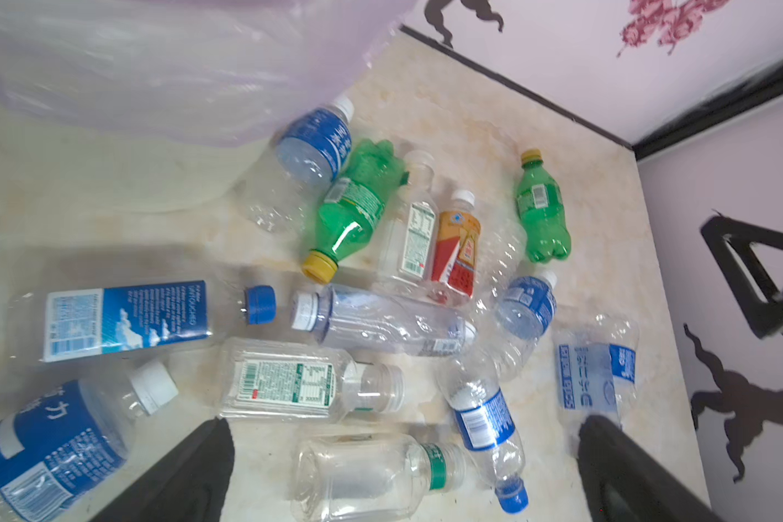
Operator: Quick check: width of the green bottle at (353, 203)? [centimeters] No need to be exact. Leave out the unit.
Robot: 6
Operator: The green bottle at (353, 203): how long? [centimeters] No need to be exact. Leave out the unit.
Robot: 16
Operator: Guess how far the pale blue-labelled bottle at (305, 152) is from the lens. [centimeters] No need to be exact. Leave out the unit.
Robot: 35
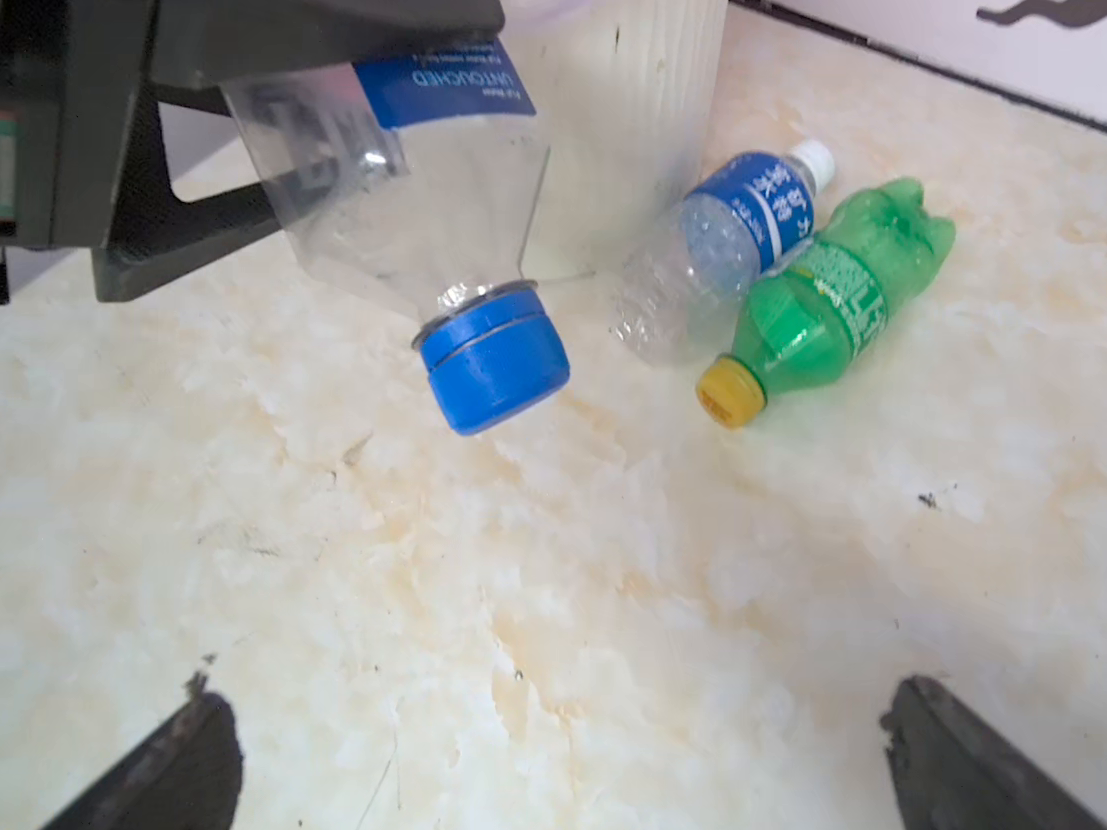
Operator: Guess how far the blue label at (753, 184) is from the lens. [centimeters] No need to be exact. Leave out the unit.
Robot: 36
